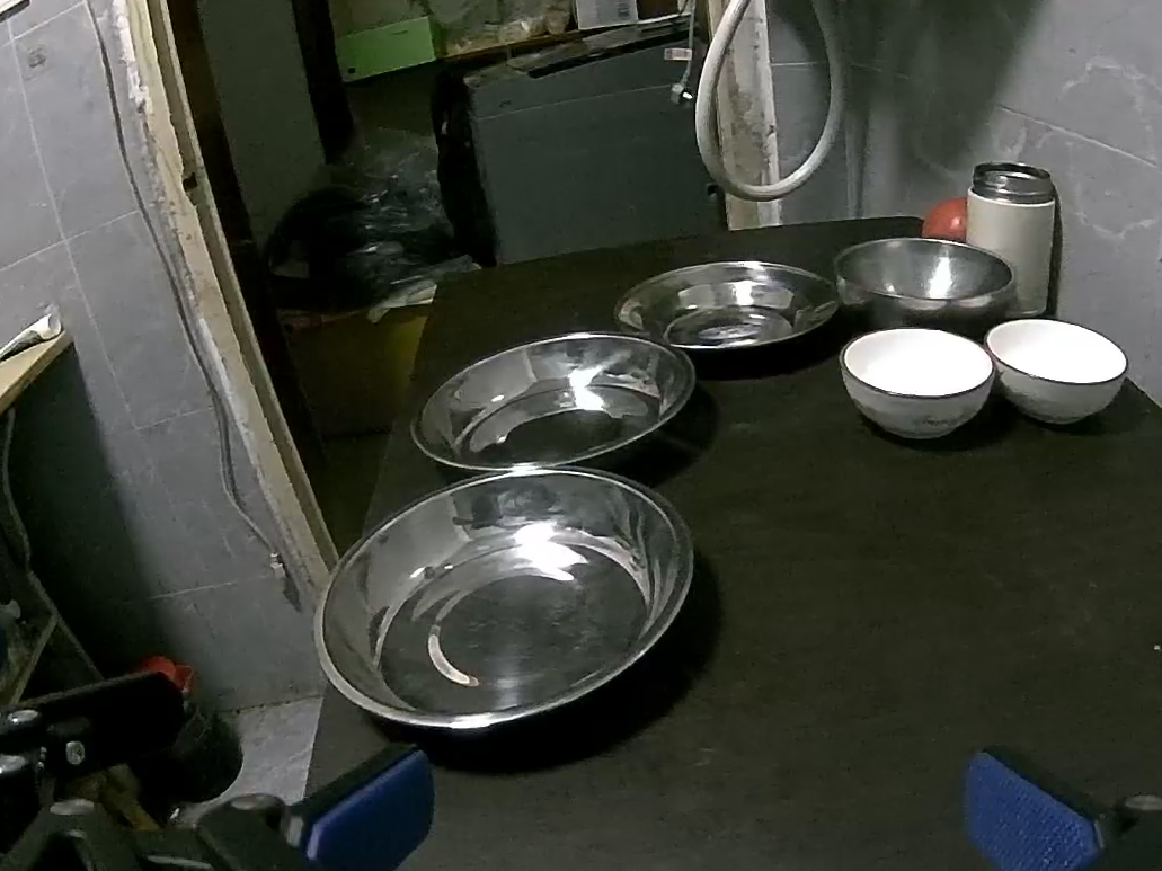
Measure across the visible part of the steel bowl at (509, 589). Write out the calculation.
Real size ≈ 16.8 cm
Edge pixels: (322, 667), (686, 525)
Apparent size = √((686 - 322)² + (667 - 525)²) = 391 px
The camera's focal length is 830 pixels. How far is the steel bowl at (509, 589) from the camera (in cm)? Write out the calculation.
Distance = focal length × real size / apparent size = 830 × 16.8 / 391 = 35.7 cm
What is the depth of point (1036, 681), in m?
0.308
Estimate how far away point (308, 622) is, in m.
1.261
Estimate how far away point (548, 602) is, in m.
0.366
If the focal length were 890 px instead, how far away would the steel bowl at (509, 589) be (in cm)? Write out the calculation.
Distance = focal length × real size / apparent size = 890 × 16.8 / 391 = 38.2 cm
